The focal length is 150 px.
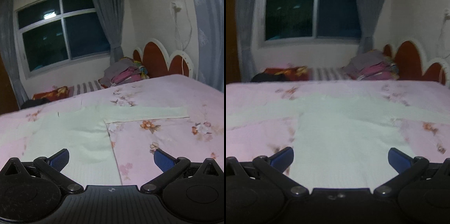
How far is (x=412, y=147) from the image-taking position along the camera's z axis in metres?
0.417

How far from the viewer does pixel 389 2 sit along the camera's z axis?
173.6 cm

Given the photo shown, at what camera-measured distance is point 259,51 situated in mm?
1820

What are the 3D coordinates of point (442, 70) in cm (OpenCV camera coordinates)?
(100.6, -41.1, 109.9)

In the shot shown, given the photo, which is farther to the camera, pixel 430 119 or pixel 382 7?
pixel 382 7

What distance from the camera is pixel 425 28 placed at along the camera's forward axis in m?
1.216

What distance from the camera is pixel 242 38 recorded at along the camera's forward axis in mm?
1511

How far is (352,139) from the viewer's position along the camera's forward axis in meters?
0.444

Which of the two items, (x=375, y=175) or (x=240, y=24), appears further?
(x=240, y=24)

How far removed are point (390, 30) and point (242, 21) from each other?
7.274ft

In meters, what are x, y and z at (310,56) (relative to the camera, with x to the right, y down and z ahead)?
(-0.423, -0.842, 2.079)

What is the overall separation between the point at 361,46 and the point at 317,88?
1653mm

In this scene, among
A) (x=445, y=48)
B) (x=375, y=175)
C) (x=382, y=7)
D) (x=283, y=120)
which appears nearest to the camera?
(x=375, y=175)

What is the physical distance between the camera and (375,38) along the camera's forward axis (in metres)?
2.062

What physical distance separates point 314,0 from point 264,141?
2.178m

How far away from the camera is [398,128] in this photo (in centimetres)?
50.6

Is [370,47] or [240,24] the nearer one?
[240,24]

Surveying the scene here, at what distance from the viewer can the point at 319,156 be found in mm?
374

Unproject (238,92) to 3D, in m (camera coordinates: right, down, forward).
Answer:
(-0.561, -0.113, 0.679)

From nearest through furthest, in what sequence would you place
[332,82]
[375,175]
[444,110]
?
[375,175], [444,110], [332,82]

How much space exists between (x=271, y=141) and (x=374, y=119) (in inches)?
14.91

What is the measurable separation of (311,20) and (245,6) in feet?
3.436

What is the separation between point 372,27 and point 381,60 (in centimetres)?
70.1
